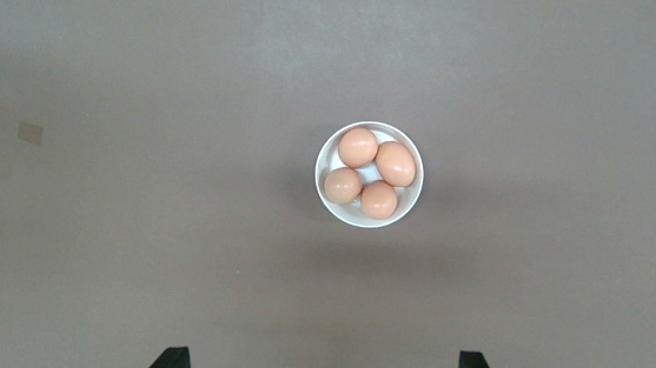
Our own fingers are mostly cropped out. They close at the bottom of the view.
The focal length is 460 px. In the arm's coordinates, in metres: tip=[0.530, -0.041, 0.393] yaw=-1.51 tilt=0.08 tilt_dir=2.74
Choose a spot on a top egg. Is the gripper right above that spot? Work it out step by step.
Top egg: pixel (357, 148)
Where the gripper would land: (357, 188)
Gap right in the image: about 0.001 m
Gap up in the image: about 0.045 m
Image right, in the arm's axes = (cos(yaw), sin(yaw)) = (cos(-1.51), sin(-1.51)) = (0.061, -0.998)
Image up, in the arm's axes = (-sin(yaw), cos(yaw)) = (0.998, 0.061)
Move = gap right * image right + gap up * image up = 0.001 * (0.061, -0.998) + 0.045 * (0.998, 0.061) = (0.045, 0.002) m
Target = tip + move = (0.530, -0.041) + (0.045, 0.002) = (0.575, -0.039) m
Length of the move = sqrt(0.045^2 + 0.002^2) = 0.045 m
Lined up (within 0.02 m)? 0.045 >= 0.02, so no
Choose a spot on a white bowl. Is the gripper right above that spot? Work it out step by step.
White bowl: pixel (328, 162)
Where the gripper would land: (357, 188)
Gap right in the image: about -0.034 m
Gap up in the image: about 0.027 m
Image right, in the arm's axes = (cos(yaw), sin(yaw)) = (cos(-1.51), sin(-1.51)) = (0.061, -0.998)
Image up, in the arm's axes = (-sin(yaw), cos(yaw)) = (0.998, 0.061)
Move = gap right * image right + gap up * image up = -0.034 * (0.061, -0.998) + 0.027 * (0.998, 0.061) = (0.025, 0.036) m
Target = tip + move = (0.530, -0.041) + (0.025, 0.036) = (0.555, -0.005) m
Length of the move = sqrt(0.025^2 + 0.036^2) = 0.044 m
Lined up (within 0.02 m)? 0.044 >= 0.02, so no
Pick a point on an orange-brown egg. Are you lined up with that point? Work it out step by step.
Orange-brown egg: pixel (396, 164)
Where the gripper would land: (357, 188)
Gap right in the image: about 0.043 m
Gap up in the image: about 0.027 m
Image right, in the arm's axes = (cos(yaw), sin(yaw)) = (cos(-1.51), sin(-1.51)) = (0.061, -0.998)
Image up, in the arm's axes = (-sin(yaw), cos(yaw)) = (0.998, 0.061)
Move = gap right * image right + gap up * image up = 0.043 * (0.061, -0.998) + 0.027 * (0.998, 0.061) = (0.030, -0.041) m
Target = tip + move = (0.530, -0.041) + (0.030, -0.041) = (0.560, -0.082) m
Length of the move = sqrt(0.030^2 + (-0.041)^2) = 0.051 m
Lined up (within 0.02 m)? 0.051 >= 0.02, so no
